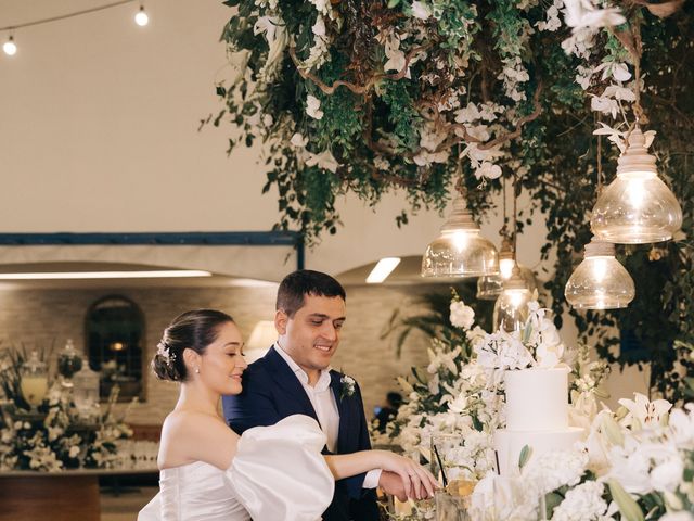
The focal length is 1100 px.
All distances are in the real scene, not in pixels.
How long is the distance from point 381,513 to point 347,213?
605 centimetres

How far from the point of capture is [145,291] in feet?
48.3

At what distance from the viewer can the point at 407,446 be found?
480 centimetres

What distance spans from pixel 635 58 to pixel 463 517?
1.12m

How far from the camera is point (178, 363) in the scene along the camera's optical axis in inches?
138

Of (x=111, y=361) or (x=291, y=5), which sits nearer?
(x=291, y=5)

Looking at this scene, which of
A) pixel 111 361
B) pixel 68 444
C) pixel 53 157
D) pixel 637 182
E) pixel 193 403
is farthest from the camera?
pixel 111 361

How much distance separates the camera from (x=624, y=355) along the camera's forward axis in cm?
661

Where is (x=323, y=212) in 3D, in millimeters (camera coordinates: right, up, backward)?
(-104, 216, -4945)

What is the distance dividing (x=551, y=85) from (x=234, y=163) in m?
6.07

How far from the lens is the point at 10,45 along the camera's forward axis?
9.28 meters

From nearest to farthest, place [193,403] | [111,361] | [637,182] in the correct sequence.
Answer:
1. [637,182]
2. [193,403]
3. [111,361]

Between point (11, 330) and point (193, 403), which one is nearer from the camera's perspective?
point (193, 403)

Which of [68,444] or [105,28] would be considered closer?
[68,444]

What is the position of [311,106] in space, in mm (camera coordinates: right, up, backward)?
(-108, 471, -3393)

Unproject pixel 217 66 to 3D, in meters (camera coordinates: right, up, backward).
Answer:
(-1.14, 1.70, -9.70)

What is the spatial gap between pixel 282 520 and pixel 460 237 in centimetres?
149

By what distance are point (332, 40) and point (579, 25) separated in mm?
1214

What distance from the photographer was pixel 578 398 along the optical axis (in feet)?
10.9

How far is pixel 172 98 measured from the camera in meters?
9.62

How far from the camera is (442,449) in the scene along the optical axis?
3.45 metres

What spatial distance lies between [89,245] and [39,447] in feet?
7.40

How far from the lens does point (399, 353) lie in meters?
14.6
